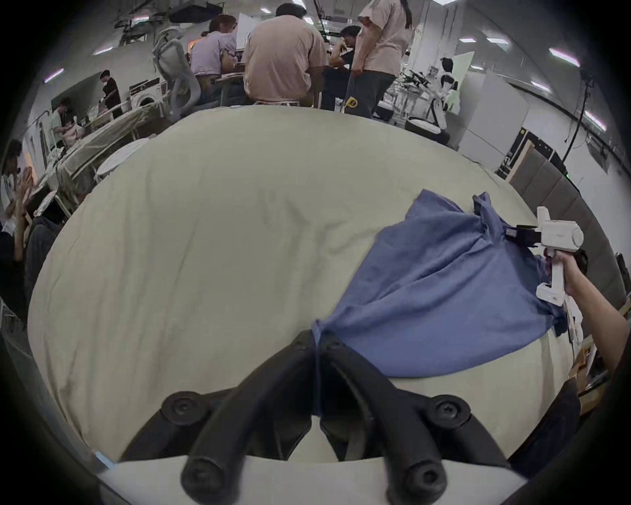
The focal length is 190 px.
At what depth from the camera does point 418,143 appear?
61.6 cm

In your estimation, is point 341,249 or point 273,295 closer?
point 273,295

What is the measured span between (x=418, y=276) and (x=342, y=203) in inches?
6.19

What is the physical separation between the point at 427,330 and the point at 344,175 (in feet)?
0.968

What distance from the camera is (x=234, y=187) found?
277 millimetres

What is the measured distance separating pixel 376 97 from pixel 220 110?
0.944 m

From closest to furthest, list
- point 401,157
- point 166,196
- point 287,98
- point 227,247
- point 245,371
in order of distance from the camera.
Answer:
1. point 245,371
2. point 227,247
3. point 166,196
4. point 401,157
5. point 287,98

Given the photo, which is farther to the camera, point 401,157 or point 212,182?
point 401,157

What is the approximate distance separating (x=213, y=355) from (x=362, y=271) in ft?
0.563

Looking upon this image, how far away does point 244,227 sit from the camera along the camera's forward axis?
22.8cm

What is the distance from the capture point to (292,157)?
356 mm

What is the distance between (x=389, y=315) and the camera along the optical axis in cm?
15.6

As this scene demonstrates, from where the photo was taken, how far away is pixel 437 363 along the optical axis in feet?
0.435

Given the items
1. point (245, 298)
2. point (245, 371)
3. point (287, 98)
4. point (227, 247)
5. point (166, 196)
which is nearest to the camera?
point (245, 371)

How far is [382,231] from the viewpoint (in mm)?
243

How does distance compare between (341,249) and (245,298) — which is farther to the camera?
(341,249)

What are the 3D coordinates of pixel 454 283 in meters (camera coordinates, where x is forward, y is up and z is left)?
(0.180, -0.036, -0.163)

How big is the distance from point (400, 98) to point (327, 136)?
3.880 metres

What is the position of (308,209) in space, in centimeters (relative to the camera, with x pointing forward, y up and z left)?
(26.2, 6.3, 1.1)

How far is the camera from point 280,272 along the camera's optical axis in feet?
0.642

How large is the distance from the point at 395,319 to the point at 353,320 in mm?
43

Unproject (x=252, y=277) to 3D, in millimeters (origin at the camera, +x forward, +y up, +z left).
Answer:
(187, -26, 66)

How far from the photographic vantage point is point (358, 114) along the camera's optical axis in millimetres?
976
